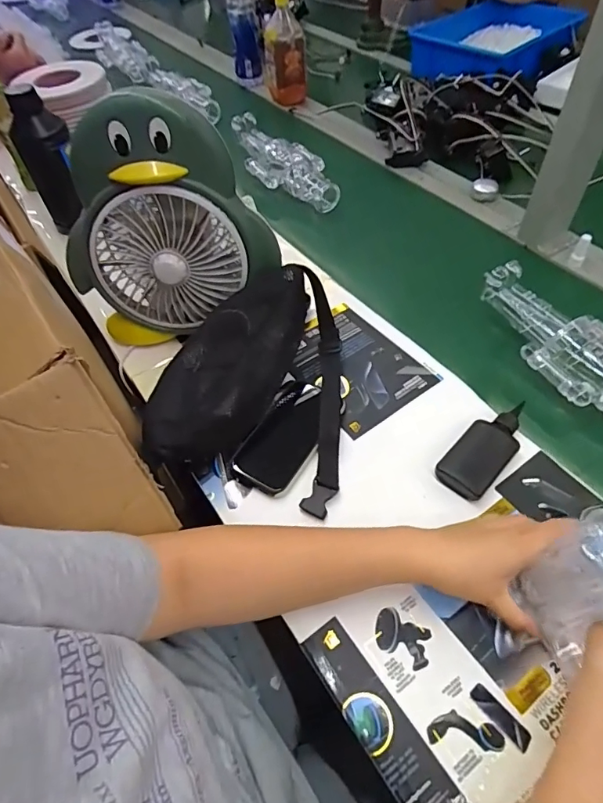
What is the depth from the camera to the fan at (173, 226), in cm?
57.7
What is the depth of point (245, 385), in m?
0.503
